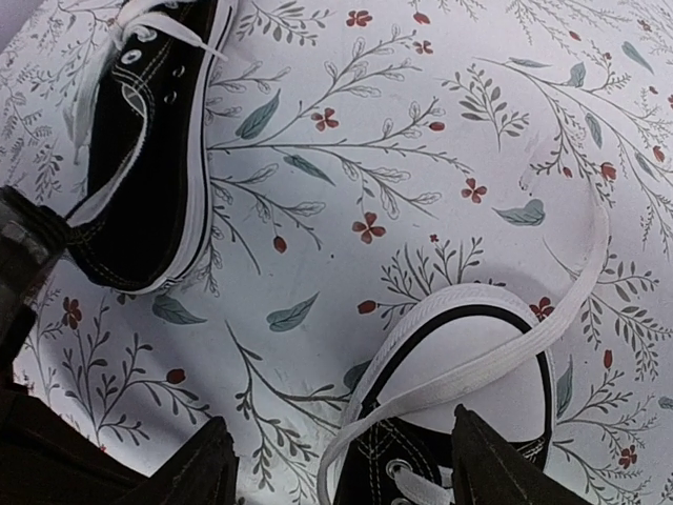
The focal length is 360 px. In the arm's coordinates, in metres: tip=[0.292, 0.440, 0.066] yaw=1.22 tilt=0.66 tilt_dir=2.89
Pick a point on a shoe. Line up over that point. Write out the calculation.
Shoe: pixel (141, 223)
Spot straight below the gripper: (349, 407)
Error right in the image ~ -0.079 m
Error up in the image ~ 0.071 m
Image right, in the arm's axes = (cos(yaw), sin(yaw)) = (cos(1.22), sin(1.22)) = (0.344, 0.939)
Image up, in the arm's axes = (-sin(yaw), cos(yaw)) = (-0.939, 0.344)
Move = error right * image right + error up * image up = -0.079 * (0.344, 0.939) + 0.071 * (-0.939, 0.344) = (-0.094, -0.050) m
Target = tip + move = (0.292, 0.440) + (-0.094, -0.050) = (0.198, 0.390) m
Distance to move = sqrt((-0.094)**2 + (-0.050)**2) = 0.106 m
Already lined up (within 0.02 m)? 0.106 >= 0.02, so no
